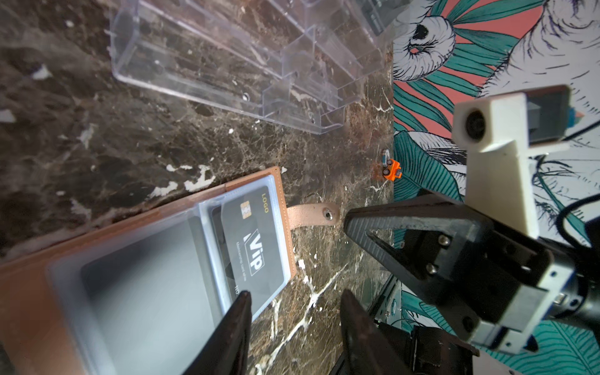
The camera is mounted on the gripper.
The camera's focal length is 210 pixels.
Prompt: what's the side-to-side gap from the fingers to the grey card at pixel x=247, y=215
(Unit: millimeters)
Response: 36 mm to the left.

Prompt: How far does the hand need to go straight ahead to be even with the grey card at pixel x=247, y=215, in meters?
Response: Roughly 0.067 m.

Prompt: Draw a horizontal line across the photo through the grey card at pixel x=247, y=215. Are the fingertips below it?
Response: Yes.

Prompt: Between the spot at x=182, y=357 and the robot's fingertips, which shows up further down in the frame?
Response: The spot at x=182, y=357.

